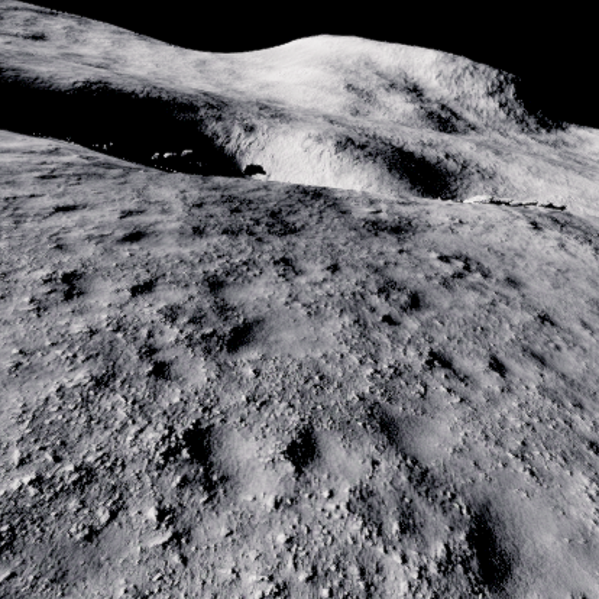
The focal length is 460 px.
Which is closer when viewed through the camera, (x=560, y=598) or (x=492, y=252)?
(x=560, y=598)

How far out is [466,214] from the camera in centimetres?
1995

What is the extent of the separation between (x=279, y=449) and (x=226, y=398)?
3.19 ft

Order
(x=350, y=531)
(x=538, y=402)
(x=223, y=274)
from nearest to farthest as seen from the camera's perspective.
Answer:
1. (x=350, y=531)
2. (x=538, y=402)
3. (x=223, y=274)

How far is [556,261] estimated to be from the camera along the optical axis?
15.1m

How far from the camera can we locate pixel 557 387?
700cm

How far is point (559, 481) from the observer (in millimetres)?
4969

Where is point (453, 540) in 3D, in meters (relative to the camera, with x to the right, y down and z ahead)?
(1.39, 2.16, 4.00)

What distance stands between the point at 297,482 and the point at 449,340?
177 inches

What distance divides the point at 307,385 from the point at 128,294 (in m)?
3.26

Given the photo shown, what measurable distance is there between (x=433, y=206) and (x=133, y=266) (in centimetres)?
1616

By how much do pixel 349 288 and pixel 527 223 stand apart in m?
15.9

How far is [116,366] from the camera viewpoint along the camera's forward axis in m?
5.57

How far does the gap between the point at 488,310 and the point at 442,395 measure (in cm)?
411

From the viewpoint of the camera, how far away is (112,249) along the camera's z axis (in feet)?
28.8

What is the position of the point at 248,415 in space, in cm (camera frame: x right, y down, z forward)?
(-54, 127, 510)

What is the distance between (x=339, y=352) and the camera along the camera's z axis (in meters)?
6.78

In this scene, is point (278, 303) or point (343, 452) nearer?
point (343, 452)

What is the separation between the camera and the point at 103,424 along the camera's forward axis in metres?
4.66

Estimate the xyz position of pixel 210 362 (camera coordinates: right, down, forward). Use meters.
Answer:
(-1.10, 0.80, 5.96)

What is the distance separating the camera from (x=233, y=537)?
3.70 meters

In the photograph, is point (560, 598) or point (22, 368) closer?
point (560, 598)

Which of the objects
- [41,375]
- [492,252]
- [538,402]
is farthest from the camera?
[492,252]
